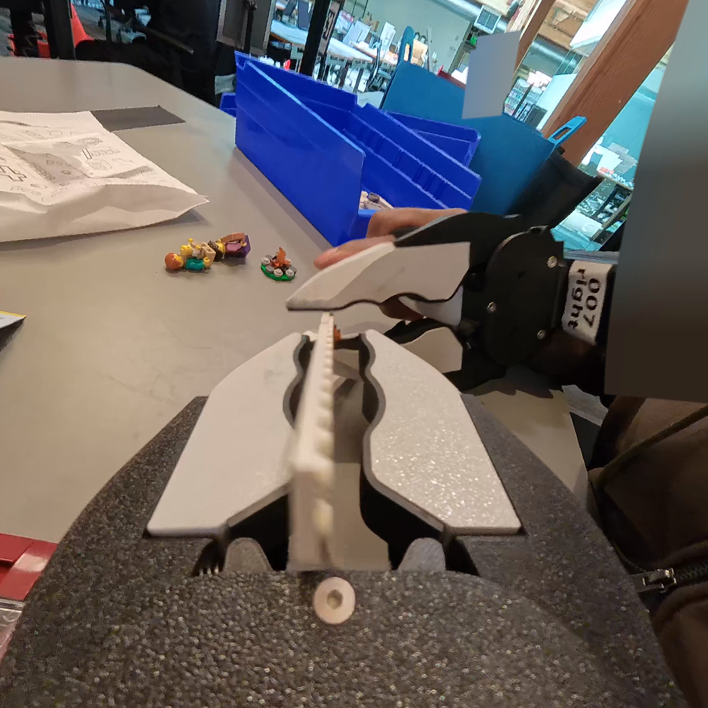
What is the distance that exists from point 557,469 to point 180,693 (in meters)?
0.305

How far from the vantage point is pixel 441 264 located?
17.3cm

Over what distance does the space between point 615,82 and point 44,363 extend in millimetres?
1832

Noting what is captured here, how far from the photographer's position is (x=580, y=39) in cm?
475.4

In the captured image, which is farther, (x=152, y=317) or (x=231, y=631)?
(x=152, y=317)

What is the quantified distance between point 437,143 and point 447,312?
0.705 meters

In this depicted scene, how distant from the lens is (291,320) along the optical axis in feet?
0.923

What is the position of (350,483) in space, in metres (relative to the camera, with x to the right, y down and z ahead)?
(-0.002, 0.076, 0.201)

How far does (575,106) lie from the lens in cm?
136.9

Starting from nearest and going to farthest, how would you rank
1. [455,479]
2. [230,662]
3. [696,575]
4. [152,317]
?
[230,662], [455,479], [696,575], [152,317]

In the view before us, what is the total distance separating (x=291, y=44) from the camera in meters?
2.967

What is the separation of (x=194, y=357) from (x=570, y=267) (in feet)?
0.743

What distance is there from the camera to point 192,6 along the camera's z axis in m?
1.518

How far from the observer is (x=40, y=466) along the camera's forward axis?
0.477 ft

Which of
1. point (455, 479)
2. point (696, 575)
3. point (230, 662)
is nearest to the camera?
point (230, 662)

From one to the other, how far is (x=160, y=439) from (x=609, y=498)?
29.4cm

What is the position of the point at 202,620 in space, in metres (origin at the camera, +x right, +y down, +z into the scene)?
(-0.021, 0.036, 0.046)

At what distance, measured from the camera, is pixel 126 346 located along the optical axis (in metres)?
0.205

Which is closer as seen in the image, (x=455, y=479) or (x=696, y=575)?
(x=455, y=479)

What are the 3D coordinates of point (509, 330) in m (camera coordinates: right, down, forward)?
(0.084, -0.012, 0.197)

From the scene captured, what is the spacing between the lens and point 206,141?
0.478 meters

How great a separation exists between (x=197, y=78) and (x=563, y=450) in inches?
85.92
